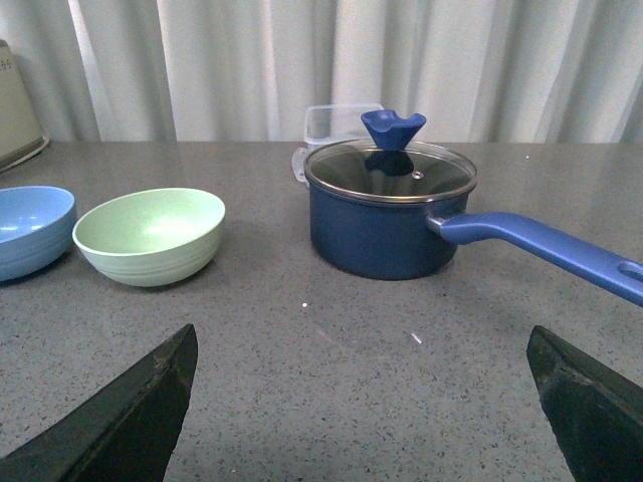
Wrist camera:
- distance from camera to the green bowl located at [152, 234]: 43.5 cm
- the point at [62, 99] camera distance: 77.0 cm
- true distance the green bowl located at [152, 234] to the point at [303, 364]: 24.2 cm
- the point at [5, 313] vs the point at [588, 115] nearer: The point at [5, 313]
